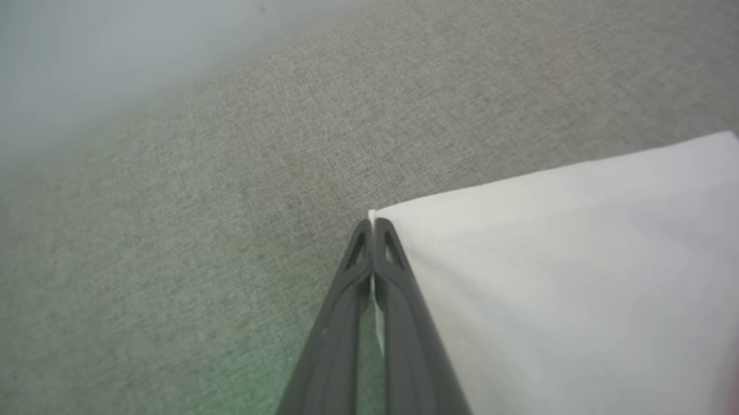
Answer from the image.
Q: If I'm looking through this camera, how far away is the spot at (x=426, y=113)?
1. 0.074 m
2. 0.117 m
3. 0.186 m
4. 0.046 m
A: 2.
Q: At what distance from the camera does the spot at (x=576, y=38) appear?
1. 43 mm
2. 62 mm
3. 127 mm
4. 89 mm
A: 3.
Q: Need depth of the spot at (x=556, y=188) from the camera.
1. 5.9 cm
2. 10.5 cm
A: 2.
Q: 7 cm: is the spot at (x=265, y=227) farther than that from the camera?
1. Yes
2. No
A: 1.
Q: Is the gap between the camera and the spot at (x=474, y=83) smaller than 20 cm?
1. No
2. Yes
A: 2.
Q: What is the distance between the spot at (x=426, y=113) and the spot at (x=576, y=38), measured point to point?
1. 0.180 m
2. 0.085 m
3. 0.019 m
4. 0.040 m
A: 2.
